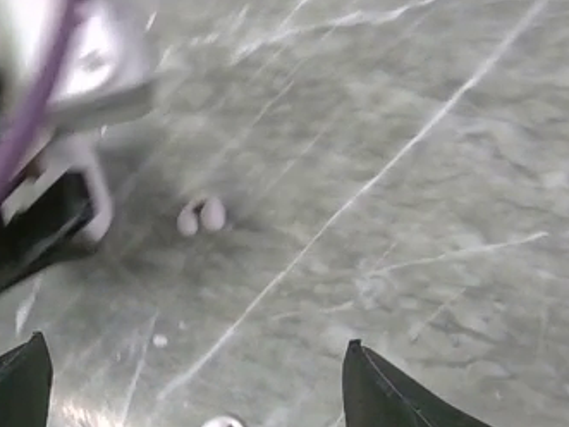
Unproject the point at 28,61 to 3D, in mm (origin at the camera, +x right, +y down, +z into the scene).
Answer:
(-93, -55, 241)

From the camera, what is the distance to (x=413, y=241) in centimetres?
37.3

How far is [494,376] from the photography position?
353mm

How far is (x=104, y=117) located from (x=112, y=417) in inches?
7.58

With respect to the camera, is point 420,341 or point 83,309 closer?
point 420,341

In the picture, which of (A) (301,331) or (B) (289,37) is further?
(B) (289,37)

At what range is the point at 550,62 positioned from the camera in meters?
0.388

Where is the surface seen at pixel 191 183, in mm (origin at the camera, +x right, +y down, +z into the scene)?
(-55, -17, 396)

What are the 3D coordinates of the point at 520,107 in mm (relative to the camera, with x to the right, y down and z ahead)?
(126, -56, 384)

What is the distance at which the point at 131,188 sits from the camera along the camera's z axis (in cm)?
39.9

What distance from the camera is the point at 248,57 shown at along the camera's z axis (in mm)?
409

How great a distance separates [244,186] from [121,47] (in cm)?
16.2

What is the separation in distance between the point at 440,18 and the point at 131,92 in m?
0.219

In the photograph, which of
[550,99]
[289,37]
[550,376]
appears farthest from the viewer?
[289,37]

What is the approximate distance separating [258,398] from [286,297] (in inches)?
2.27

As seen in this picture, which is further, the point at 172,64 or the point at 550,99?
the point at 172,64

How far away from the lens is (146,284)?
1.263 ft

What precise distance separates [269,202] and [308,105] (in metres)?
0.060

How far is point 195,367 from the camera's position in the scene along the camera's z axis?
37.1cm

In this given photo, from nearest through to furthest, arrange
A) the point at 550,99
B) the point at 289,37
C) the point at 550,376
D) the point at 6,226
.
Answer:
the point at 6,226 → the point at 550,376 → the point at 550,99 → the point at 289,37

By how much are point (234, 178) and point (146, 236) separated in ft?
0.201

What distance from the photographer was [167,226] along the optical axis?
1.284 ft

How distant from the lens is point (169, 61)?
415mm
